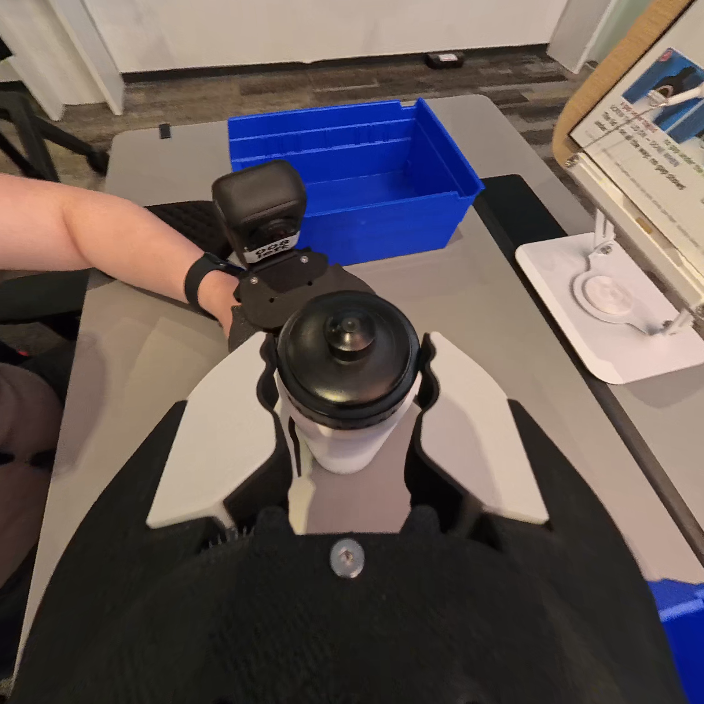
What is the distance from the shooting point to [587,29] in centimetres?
221.2

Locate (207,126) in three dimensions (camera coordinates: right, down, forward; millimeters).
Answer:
(-277, -432, 566)

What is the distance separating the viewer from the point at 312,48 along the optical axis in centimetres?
215.2

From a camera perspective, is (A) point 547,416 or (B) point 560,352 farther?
(B) point 560,352

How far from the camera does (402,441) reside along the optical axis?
1.030ft

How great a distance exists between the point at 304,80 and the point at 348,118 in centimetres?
243.1

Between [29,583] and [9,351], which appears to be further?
[9,351]

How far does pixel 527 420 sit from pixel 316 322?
0.286ft

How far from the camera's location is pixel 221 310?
280 mm

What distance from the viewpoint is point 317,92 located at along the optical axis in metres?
2.11

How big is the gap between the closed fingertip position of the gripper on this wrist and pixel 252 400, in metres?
0.07

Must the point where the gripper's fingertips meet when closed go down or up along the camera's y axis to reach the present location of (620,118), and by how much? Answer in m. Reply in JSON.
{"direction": "up", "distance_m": 0.218}

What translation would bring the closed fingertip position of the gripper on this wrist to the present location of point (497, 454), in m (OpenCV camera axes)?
(0.038, 0.032, -0.072)

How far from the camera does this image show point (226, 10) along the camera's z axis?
1.90 meters

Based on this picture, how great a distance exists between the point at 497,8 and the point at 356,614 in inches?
140.95

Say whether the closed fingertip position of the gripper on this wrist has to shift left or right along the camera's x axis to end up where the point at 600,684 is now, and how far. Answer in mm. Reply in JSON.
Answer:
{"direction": "right", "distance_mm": 34}

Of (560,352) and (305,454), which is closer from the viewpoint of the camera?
(305,454)

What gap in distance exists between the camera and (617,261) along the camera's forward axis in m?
0.43

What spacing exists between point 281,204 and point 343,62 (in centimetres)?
306.7

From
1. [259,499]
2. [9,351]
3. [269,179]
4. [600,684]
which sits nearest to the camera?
[600,684]

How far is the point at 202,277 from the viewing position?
0.30 meters

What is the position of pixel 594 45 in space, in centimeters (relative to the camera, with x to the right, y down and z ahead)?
(200.1, -253.1, 243.7)

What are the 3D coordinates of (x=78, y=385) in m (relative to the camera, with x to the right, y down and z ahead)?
(-0.307, 0.038, 0.332)

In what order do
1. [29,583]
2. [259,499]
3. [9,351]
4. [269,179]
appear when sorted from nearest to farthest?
[259,499] → [269,179] → [29,583] → [9,351]

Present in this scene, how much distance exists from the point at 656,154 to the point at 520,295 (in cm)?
17.7

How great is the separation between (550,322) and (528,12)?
3.39m

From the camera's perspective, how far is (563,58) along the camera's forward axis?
2.43 meters
